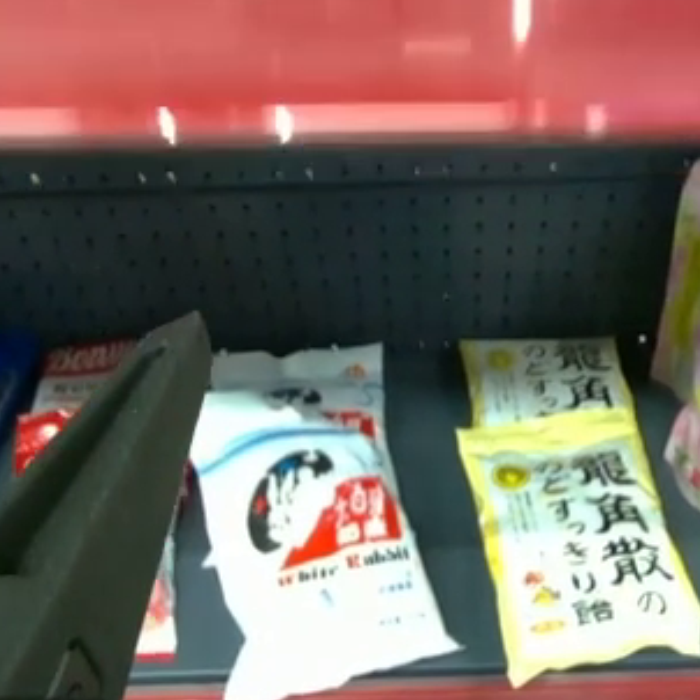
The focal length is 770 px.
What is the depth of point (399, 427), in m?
0.586
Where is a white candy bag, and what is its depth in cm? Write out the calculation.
Pixel: (325, 587)
Edges: (257, 393), (343, 682)
Span in pixels = sqrt((343 - 257)^2 + (682 - 393)^2) = 302 px
Actual span: about 19.3 cm
Depth = focal length * actual span / span in pixels = 770 * 19.3 / 302 = 49.2 cm
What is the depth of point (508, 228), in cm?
56.9
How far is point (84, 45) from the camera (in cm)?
16.5
